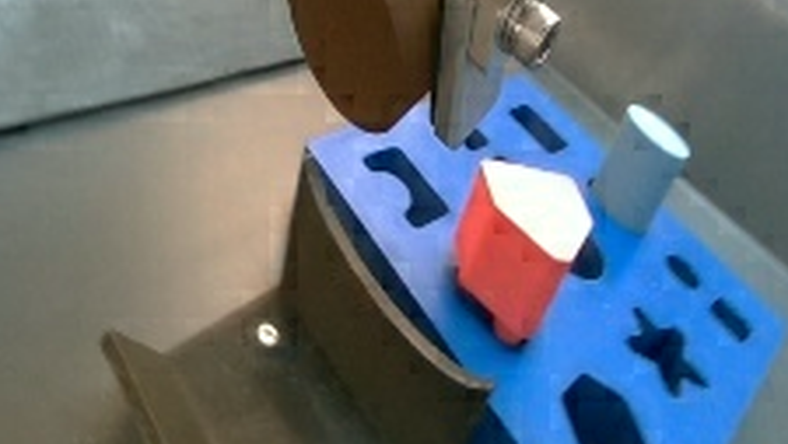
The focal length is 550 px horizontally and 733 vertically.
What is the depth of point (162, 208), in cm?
32.6
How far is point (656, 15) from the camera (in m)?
0.549
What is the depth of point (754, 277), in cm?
47.2
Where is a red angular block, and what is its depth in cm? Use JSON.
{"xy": [520, 232], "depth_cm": 24.4}
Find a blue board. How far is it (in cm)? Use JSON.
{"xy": [604, 435], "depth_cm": 27.8}
